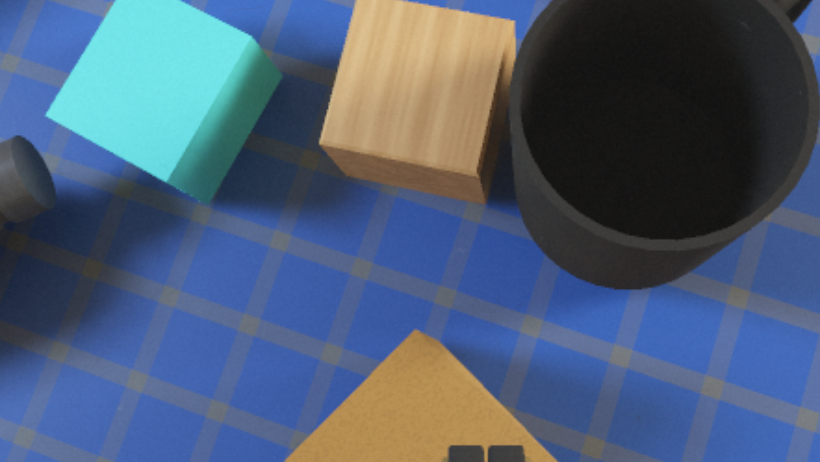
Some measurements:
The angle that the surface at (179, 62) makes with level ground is 0°.
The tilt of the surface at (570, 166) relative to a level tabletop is 0°.
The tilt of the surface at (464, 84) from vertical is 90°.
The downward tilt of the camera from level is 79°.
